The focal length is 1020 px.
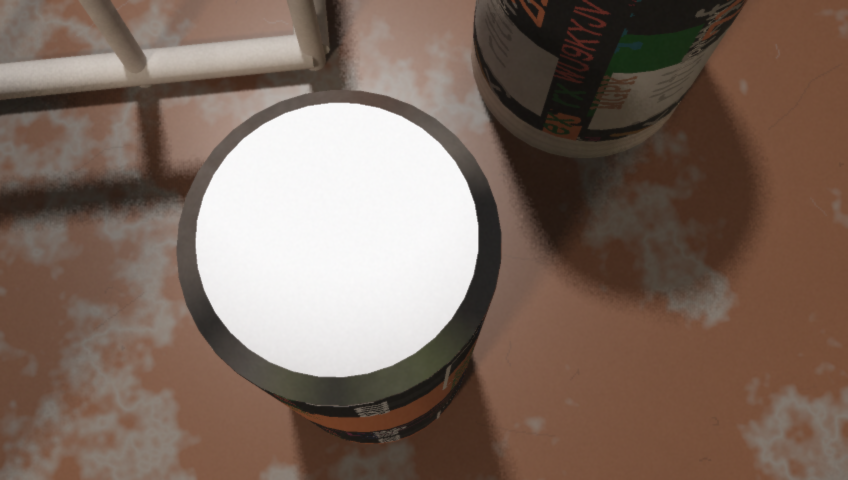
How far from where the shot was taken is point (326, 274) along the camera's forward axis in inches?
6.35

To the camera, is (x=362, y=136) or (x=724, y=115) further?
(x=724, y=115)

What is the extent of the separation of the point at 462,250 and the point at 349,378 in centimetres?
2.7

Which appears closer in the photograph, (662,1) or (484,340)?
(662,1)

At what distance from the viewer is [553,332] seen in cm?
29.4

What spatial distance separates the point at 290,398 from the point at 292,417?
131 mm

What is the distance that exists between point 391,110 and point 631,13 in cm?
7.2

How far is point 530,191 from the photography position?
0.30m

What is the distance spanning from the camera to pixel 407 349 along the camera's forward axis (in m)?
0.16

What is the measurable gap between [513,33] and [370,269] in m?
0.11

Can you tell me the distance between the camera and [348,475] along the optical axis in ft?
0.93

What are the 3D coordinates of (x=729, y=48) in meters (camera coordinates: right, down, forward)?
(0.094, -0.059, 0.316)

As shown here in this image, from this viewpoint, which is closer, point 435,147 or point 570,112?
point 435,147

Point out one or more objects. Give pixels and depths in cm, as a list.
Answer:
- can (343,260): 16.2 cm

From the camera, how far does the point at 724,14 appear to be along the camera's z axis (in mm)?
227

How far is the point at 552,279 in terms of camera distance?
0.978ft

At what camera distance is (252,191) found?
16.4 cm

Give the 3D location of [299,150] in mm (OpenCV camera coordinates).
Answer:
(-20, -15, 166)
